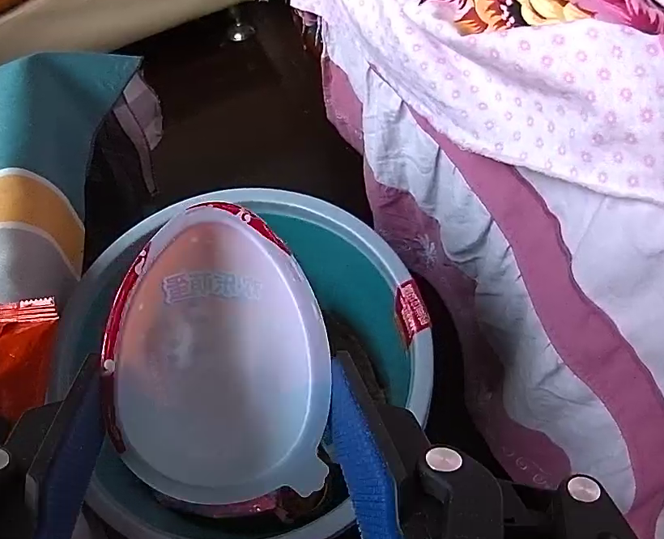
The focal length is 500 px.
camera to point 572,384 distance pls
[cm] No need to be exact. 29
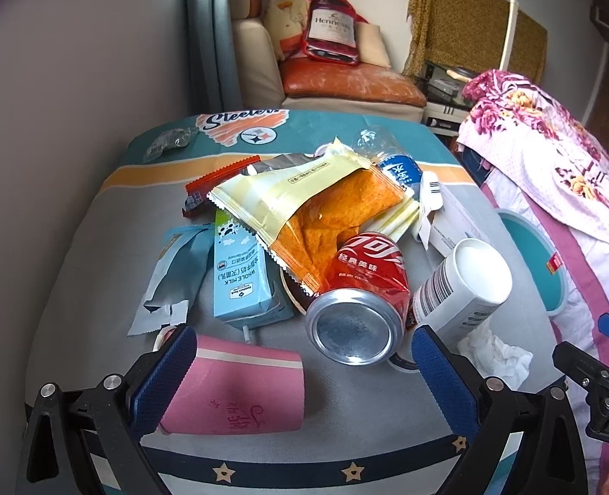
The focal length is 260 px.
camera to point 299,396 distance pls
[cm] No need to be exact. 13
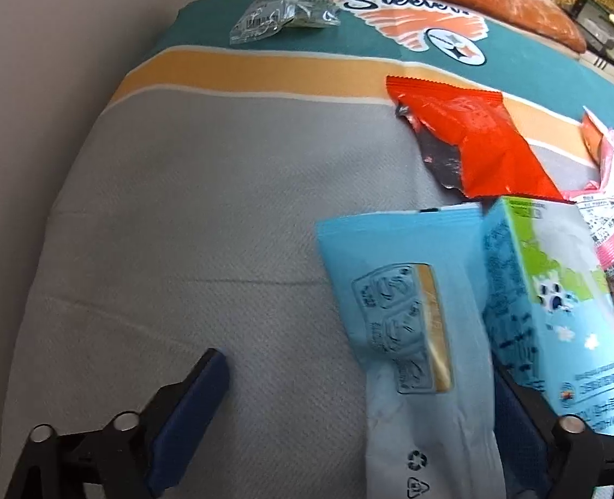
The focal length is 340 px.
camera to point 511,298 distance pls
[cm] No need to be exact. 10
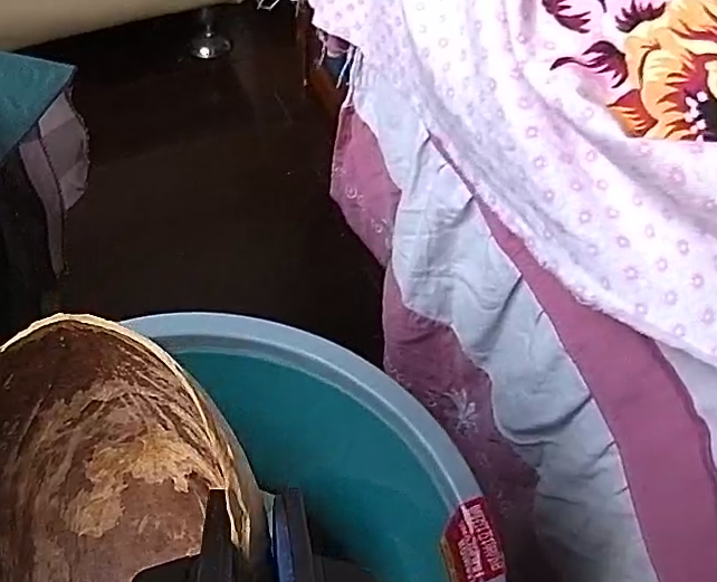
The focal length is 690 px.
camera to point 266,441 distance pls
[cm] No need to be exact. 34
